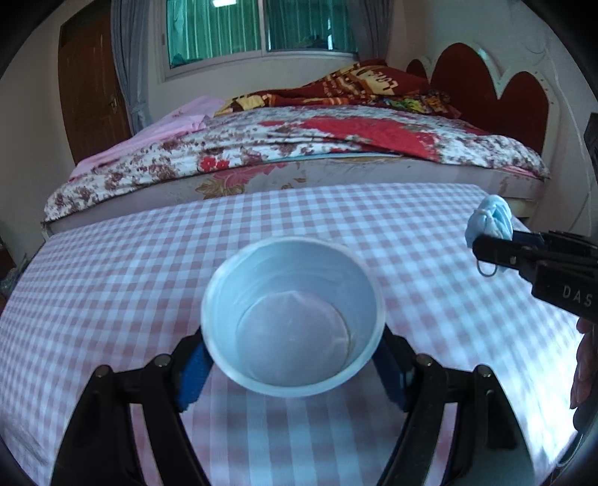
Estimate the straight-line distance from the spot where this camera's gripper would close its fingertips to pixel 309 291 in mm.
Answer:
20

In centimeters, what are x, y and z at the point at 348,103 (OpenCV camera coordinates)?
(30.6, -82.1, 101.6)

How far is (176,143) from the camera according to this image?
1.311ft

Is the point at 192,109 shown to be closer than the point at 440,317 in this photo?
No

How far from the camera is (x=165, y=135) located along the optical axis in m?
0.554

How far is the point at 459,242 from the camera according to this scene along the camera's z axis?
0.833 feet

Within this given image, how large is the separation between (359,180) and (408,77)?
113.9 cm

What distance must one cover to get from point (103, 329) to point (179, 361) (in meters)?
0.197

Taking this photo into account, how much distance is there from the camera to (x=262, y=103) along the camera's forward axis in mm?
962

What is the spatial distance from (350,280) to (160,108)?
78.27 inches

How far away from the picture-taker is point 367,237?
0.275m

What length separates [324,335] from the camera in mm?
129

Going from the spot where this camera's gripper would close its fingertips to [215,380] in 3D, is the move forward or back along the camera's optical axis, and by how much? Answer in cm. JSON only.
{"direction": "forward", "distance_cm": 2.3}

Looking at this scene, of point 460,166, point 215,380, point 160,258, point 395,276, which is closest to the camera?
point 215,380

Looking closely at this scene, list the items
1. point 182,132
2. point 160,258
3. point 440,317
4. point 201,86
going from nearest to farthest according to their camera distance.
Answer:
point 440,317 < point 160,258 < point 182,132 < point 201,86

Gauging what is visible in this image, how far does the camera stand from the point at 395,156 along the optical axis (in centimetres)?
42.6

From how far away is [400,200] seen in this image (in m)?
0.341

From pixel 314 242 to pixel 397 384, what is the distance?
0.082 metres

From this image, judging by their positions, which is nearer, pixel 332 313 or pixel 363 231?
pixel 332 313

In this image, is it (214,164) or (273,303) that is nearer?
(273,303)

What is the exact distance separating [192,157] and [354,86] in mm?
1144

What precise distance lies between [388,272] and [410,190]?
0.223 m

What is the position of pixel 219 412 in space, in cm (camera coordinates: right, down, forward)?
(-5.3, 11.5, 13.3)

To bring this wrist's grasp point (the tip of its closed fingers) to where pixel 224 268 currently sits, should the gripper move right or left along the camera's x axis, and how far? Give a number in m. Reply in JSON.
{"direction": "left", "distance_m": 0.033}

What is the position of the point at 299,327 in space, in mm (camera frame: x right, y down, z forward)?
(4, 43, 132)

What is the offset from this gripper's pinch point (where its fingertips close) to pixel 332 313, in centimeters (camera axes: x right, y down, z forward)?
(2.5, 0.1, 0.5)

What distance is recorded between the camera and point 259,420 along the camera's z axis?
0.130 meters
